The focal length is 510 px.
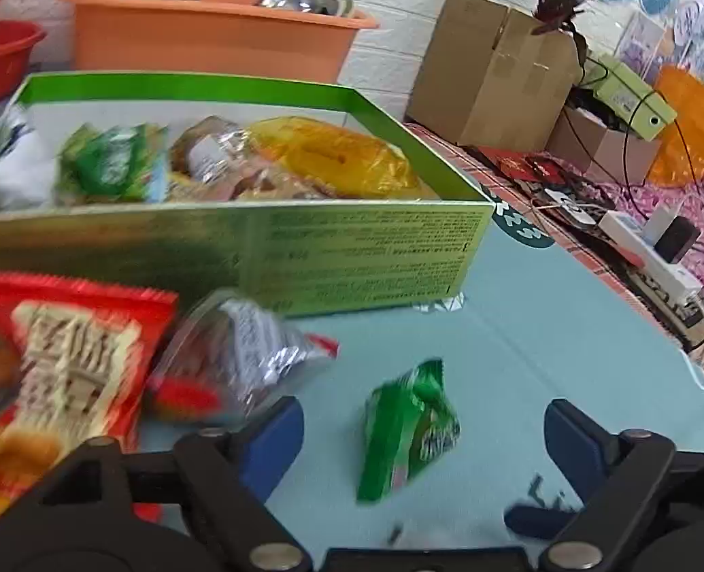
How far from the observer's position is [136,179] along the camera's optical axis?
0.216 m

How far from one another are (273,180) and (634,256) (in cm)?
57.7

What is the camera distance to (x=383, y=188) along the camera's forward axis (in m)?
0.285

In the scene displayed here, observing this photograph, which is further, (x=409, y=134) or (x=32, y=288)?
(x=409, y=134)

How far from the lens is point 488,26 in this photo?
0.710 meters

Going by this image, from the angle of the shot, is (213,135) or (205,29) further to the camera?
(205,29)

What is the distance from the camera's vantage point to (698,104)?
39.05 inches

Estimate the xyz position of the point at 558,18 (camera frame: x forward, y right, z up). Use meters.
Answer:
(0.674, 0.313, 0.430)

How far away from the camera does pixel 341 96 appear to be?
0.416 metres

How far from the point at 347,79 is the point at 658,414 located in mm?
698

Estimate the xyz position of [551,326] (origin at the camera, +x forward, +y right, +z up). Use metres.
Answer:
(0.328, 0.137, -0.028)

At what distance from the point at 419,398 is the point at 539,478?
0.083 metres

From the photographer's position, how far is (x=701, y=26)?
3.955 ft

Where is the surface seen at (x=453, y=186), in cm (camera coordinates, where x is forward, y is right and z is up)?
(30.8, 6.2, 6.2)

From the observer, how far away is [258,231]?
0.729 feet

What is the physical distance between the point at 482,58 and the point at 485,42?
28mm

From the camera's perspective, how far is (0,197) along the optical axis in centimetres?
18.4

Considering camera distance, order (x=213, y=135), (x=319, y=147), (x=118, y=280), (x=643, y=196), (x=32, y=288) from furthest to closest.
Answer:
1. (x=643, y=196)
2. (x=213, y=135)
3. (x=319, y=147)
4. (x=118, y=280)
5. (x=32, y=288)

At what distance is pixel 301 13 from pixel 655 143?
0.914m

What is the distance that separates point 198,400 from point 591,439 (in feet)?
0.425

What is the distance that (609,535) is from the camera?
0.058 metres

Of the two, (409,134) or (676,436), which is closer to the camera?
(676,436)

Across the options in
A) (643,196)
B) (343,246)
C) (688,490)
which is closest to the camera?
(688,490)
